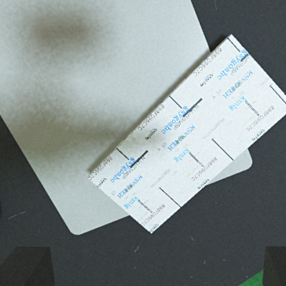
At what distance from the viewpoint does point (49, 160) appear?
39.8 cm

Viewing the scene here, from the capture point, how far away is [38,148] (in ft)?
1.296

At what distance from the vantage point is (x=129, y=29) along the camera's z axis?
0.337 meters

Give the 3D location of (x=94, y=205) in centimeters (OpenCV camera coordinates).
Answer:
(-6.4, 8.4, 40.9)

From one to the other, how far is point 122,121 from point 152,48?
3.77 inches

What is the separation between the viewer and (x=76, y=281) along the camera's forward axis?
452 millimetres

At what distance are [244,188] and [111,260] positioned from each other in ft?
0.717

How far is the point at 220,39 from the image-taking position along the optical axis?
1.076 feet

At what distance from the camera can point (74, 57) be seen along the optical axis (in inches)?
14.00

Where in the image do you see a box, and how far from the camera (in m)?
[192, 135], 0.334 m

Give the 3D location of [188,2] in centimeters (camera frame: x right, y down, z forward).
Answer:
(5.1, -15.9, 32.0)

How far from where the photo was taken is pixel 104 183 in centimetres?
36.6

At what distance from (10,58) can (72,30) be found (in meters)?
0.082

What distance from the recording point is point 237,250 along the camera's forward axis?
1.327ft
